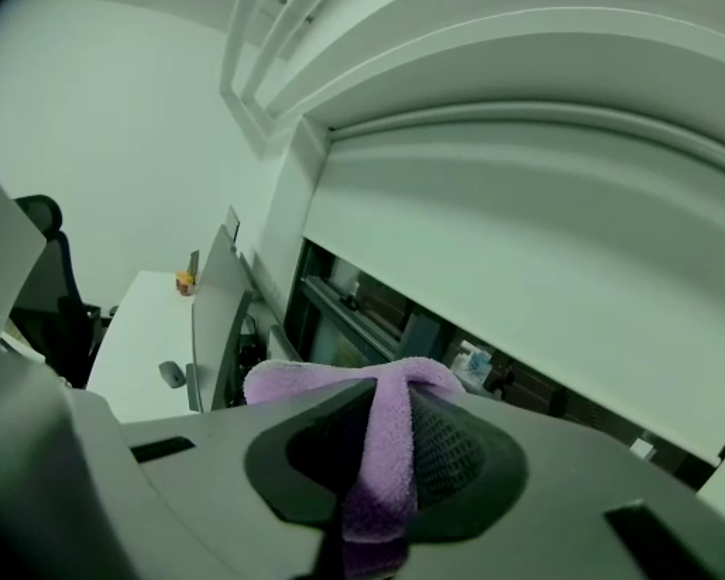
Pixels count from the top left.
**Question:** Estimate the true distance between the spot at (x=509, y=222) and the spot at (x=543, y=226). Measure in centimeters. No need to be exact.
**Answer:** 8 cm

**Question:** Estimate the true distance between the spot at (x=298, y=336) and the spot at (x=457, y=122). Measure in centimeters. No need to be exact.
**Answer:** 151 cm

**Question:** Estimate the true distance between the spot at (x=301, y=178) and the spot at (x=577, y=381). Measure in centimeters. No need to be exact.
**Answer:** 140 cm

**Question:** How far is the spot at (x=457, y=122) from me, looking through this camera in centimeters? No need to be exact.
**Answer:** 51 cm

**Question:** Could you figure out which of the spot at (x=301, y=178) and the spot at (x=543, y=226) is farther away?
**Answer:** the spot at (x=301, y=178)

